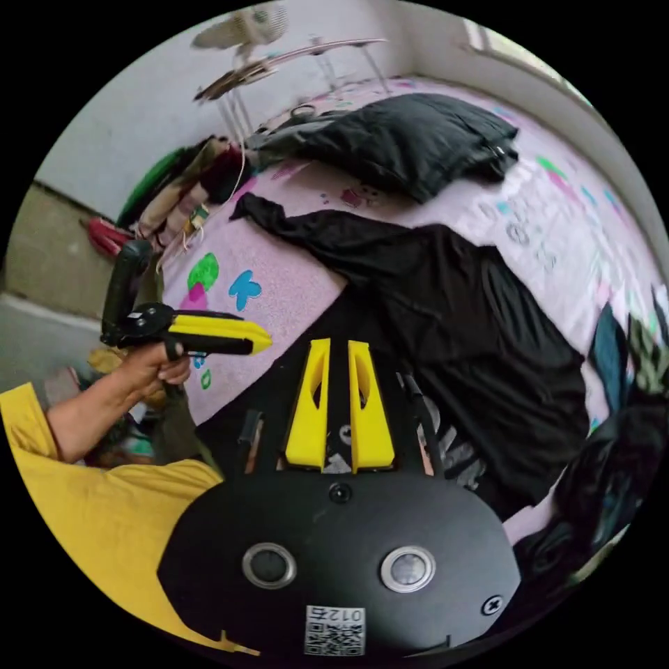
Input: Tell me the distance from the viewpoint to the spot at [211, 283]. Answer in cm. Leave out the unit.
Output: 45.2
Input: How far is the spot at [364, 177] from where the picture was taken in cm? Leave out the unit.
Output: 33.5
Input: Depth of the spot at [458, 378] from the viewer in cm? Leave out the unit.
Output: 25.0
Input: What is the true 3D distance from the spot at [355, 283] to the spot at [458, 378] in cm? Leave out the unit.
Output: 22.3
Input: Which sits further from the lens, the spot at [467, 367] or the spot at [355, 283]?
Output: spot at [355, 283]
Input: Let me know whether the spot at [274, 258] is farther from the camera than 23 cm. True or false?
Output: True.
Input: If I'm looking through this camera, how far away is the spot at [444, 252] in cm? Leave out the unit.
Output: 28.8
